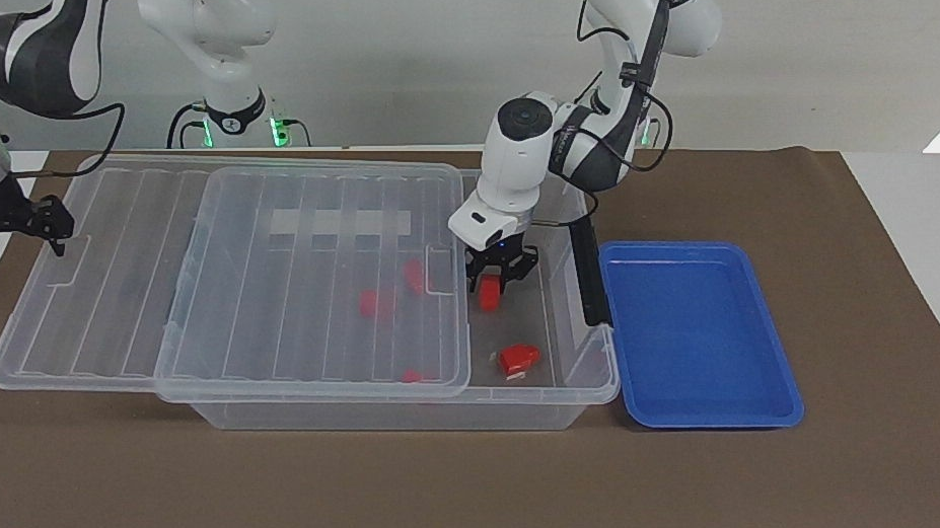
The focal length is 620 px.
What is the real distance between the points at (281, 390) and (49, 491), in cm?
38.8
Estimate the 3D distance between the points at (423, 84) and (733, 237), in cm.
106.3
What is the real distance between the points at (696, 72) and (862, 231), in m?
0.899
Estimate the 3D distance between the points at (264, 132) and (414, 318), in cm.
72.3
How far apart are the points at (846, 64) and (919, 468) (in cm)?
145.0
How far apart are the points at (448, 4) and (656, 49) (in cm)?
101.3
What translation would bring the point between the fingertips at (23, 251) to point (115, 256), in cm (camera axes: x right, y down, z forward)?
12.4, 0.7, 0.3
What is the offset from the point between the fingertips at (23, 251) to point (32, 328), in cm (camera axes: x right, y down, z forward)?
5.7, 9.9, -7.0
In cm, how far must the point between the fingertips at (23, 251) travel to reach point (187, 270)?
22.3
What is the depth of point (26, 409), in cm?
91.7
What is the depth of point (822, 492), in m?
0.869
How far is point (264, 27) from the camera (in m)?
1.108
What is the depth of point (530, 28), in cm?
173.8
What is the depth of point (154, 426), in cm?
90.6
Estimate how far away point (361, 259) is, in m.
0.867
